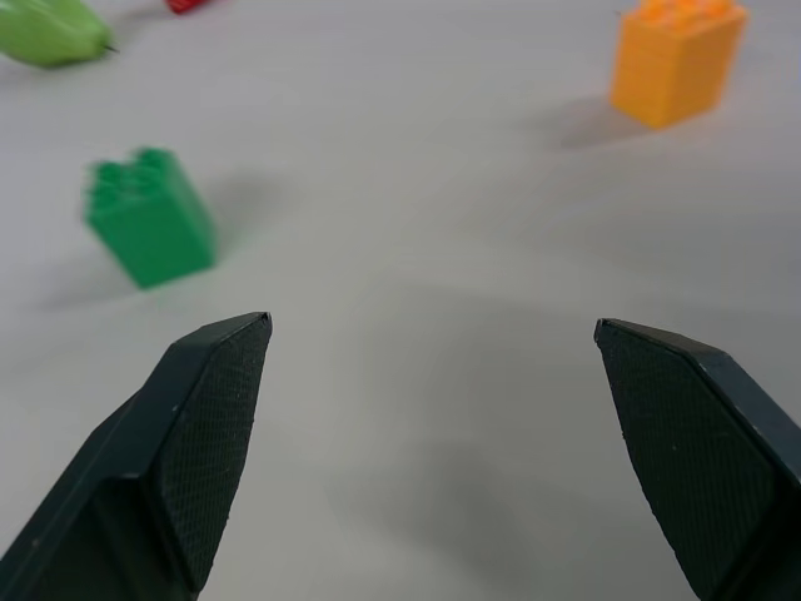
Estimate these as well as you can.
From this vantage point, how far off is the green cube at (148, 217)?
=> 0.192 meters.
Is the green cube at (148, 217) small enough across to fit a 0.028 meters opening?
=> No.
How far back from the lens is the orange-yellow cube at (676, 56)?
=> 0.207 meters.
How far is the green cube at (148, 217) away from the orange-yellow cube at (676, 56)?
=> 0.228 meters.
